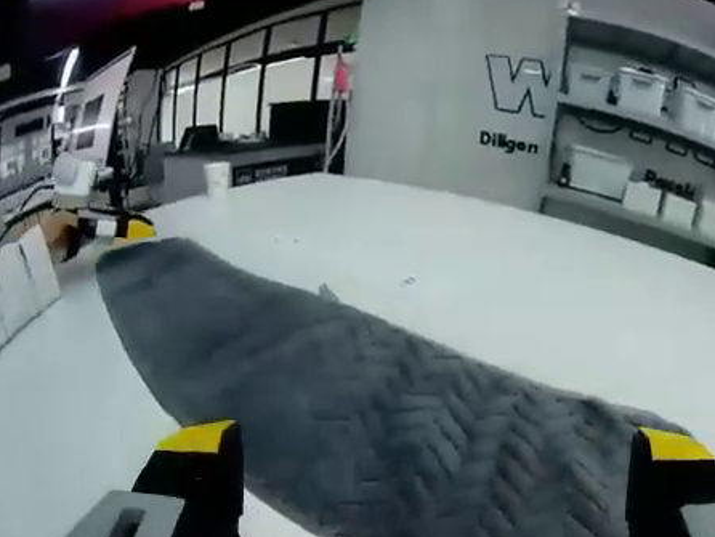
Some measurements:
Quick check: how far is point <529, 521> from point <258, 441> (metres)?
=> I get 0.162 metres.
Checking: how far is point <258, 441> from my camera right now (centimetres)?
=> Depth: 18.6 centimetres.
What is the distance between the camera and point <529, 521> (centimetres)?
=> It's roughly 12.2 centimetres from the lens.
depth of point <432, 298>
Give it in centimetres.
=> I'd say 37.4 centimetres.
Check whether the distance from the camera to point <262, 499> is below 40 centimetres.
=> yes
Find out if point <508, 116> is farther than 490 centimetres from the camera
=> no
